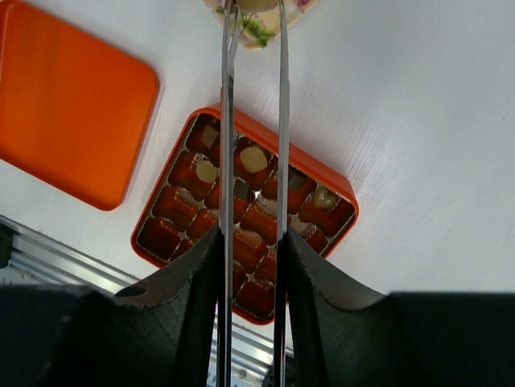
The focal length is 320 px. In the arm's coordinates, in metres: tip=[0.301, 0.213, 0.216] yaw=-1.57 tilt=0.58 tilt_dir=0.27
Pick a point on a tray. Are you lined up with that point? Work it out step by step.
Tray: pixel (183, 205)
Spot straight below the gripper: (287, 152)
Error right in the image: about -0.114 m
Error up in the image: about -0.062 m
Image right, in the arm's axes = (cos(yaw), sin(yaw)) = (cos(-1.57), sin(-1.57)) = (0.001, -1.000)
Image up, in the arm's axes = (-sin(yaw), cos(yaw)) = (1.000, 0.001)
Move = error right * image right + error up * image up = -0.114 * (0.001, -1.000) + (-0.062) * (1.000, 0.001) = (-0.062, 0.114) m
Target = tip + move = (0.301, 0.213) + (-0.062, 0.114) = (0.239, 0.327) m
Length of the move = sqrt((-0.062)^2 + 0.114^2) = 0.130 m
Lined up (within 0.02 m)? 0.130 >= 0.02, so no
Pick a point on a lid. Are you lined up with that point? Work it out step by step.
Lid: pixel (77, 98)
Spot straight below the gripper: (287, 152)
Error right in the image: about -0.238 m
Error up in the image: about 0.052 m
Image right, in the arm's axes = (cos(yaw), sin(yaw)) = (cos(-1.57), sin(-1.57)) = (0.001, -1.000)
Image up, in the arm's axes = (-sin(yaw), cos(yaw)) = (1.000, 0.001)
Move = error right * image right + error up * image up = -0.238 * (0.001, -1.000) + 0.052 * (1.000, 0.001) = (0.052, 0.238) m
Target = tip + move = (0.301, 0.213) + (0.052, 0.238) = (0.353, 0.451) m
Length of the move = sqrt(0.052^2 + 0.238^2) = 0.244 m
Lined up (within 0.02 m)? 0.244 >= 0.02, so no
